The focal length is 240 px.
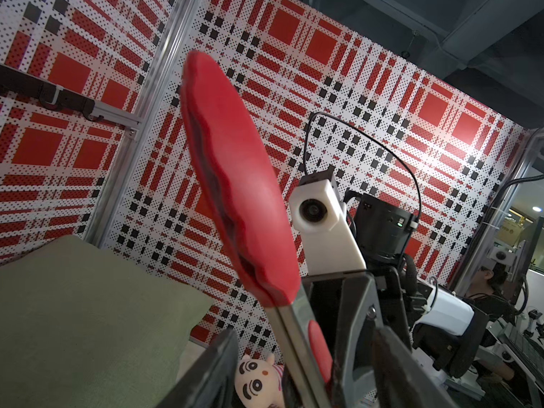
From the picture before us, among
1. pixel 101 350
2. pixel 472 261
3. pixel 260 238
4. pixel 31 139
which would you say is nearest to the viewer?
pixel 260 238

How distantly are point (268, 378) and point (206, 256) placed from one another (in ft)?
1.147

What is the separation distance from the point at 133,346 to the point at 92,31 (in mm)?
555

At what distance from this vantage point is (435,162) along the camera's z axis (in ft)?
2.083

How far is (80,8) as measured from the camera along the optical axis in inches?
18.59

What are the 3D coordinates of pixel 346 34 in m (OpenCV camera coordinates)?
(0.207, -0.436, 0.637)

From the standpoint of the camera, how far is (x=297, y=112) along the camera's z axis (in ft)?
2.212

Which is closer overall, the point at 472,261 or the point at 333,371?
the point at 333,371

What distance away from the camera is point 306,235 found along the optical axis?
0.627ft

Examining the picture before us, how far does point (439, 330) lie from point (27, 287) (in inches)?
29.05

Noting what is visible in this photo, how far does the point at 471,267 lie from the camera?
2.046 ft

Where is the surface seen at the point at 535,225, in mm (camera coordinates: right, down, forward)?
(619, 47, 484)

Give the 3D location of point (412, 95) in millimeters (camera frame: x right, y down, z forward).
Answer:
(395, -287, 625)

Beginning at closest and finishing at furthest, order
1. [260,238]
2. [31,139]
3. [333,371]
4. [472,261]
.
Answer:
[260,238] → [333,371] → [31,139] → [472,261]

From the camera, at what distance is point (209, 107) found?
0.079 m

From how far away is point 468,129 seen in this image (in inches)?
24.13

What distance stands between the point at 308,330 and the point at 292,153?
61.1 centimetres

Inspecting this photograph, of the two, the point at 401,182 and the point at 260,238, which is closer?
the point at 260,238

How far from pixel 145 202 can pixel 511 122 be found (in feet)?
3.523

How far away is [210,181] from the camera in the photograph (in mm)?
81

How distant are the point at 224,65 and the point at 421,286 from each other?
69.0 cm

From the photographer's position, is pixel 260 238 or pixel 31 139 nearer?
pixel 260 238

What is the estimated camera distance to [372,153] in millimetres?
657
